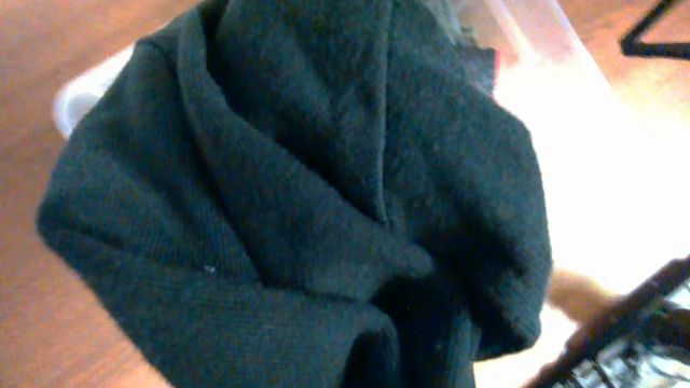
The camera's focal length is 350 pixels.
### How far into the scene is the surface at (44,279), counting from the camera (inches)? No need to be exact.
15 in

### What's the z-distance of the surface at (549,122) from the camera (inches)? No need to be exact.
17 in

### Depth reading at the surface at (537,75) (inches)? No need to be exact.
17 in

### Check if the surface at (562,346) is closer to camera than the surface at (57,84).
no

